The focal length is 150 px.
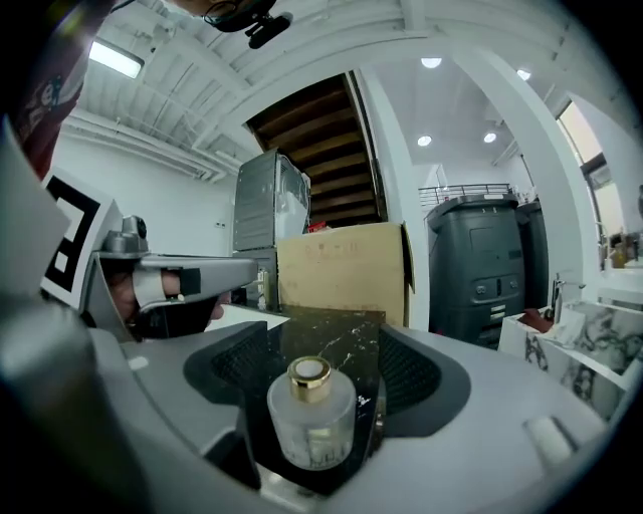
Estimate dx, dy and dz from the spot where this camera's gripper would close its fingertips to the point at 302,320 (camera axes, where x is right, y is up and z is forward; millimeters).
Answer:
(-53, -160, 338)

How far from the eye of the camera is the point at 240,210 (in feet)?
3.801

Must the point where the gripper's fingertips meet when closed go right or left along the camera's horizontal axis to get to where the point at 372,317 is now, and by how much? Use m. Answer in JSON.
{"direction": "right", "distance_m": 0.159}

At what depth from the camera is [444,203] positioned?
665 mm

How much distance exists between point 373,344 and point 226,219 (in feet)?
9.882

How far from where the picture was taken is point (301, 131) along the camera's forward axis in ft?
4.820

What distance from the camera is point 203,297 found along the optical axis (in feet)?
0.319

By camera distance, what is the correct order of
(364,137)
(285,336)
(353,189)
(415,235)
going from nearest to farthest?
1. (285,336)
2. (415,235)
3. (364,137)
4. (353,189)

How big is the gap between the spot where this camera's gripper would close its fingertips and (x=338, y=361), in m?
0.185

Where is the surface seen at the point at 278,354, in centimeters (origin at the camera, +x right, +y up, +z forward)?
(-8.3, -19.7, 25.3)

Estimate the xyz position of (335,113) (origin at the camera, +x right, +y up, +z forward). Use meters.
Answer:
(0.136, 1.483, 1.303)

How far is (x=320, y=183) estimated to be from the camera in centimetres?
205.8

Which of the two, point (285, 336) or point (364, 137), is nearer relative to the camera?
point (285, 336)

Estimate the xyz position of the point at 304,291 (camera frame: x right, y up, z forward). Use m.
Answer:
(-0.071, -0.163, 0.609)

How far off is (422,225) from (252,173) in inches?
50.84

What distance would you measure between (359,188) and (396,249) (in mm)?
1794

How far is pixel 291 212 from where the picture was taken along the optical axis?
3.750 feet

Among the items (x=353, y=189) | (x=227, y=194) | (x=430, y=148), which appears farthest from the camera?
(x=430, y=148)

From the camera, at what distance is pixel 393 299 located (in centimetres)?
48.7

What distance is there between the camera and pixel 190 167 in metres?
1.732

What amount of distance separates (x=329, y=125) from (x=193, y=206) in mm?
2310

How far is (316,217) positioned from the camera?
2.543m

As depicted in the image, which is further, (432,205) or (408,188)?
(432,205)

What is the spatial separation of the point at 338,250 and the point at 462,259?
65.0cm

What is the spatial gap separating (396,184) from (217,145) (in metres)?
2.406

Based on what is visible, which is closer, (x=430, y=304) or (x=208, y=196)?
(x=430, y=304)

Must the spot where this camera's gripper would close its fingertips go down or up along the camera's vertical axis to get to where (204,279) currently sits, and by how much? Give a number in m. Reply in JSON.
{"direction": "up", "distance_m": 0.032}
